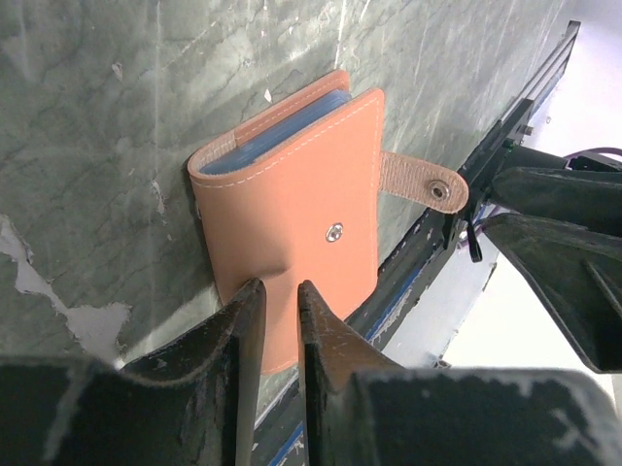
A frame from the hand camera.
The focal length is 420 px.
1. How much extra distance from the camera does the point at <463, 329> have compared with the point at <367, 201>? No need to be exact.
About 31 inches.
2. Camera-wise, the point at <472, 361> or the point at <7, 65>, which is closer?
The point at <7, 65>.
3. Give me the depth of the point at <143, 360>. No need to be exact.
About 3 inches.
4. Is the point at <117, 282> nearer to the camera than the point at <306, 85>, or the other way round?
The point at <117, 282>.
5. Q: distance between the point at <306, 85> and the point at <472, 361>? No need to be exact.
About 36 inches.
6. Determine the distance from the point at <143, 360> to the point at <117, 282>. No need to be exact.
About 2 inches.
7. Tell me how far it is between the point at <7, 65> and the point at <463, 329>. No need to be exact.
About 39 inches.
